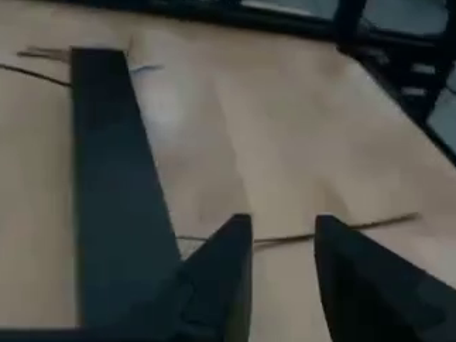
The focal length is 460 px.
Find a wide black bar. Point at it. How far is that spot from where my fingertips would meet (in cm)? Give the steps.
Where the fingertips would meet: at (289, 234), depth: about 11.0 cm
Wide black bar: at (127, 255), depth: about 22.4 cm
Forward = object depth - fingertip depth = 22.4 - 11.0 = 11.4 cm
Right of the fingertips: about -6.8 cm
Down from the fingertips: about 3.0 cm
Straight-line distance = sqrt(forward^2 + right^2 + down^2) = sqrt(11.4^2 + (-6.8)^2 + 3.0^2) = 13.6 cm
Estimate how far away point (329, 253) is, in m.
0.09
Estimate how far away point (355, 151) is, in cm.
46.4
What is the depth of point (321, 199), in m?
0.38
